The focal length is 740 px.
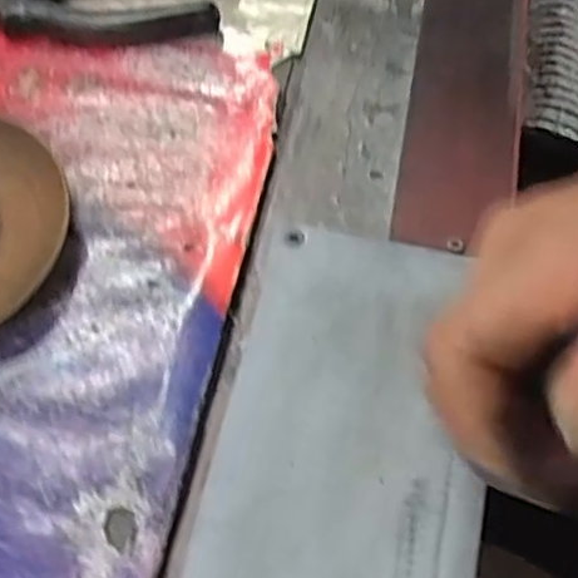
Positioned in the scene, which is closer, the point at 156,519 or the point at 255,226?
the point at 156,519

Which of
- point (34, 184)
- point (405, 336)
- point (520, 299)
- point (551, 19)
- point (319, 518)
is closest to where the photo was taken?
point (520, 299)

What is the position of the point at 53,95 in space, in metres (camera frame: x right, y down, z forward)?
(-0.113, -0.093, 0.349)

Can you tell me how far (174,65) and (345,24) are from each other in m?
0.088

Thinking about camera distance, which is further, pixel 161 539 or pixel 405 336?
pixel 405 336

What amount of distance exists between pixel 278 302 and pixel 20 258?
10.8 cm

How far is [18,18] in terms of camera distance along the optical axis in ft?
1.181

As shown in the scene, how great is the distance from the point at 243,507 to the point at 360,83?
20.5 centimetres

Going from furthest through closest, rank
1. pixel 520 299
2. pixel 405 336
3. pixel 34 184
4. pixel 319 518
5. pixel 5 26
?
1. pixel 5 26
2. pixel 34 184
3. pixel 405 336
4. pixel 319 518
5. pixel 520 299

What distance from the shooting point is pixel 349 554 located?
0.249 meters

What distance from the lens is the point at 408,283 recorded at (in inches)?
11.61

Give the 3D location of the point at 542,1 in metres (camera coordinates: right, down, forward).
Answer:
(0.359, -0.409, 1.086)

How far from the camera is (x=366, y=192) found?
32.8cm

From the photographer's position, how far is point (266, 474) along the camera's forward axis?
10.33 inches

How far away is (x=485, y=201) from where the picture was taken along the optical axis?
0.315 meters

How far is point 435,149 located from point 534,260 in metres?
0.157

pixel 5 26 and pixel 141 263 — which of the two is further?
pixel 5 26

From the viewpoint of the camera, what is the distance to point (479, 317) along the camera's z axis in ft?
0.627

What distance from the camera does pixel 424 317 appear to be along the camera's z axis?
11.31 inches

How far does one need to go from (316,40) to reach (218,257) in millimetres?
132

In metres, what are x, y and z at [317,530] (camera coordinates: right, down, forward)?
(0.010, 0.082, 0.252)

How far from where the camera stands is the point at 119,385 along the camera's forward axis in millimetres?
282

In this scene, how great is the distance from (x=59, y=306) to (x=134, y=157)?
0.079 m
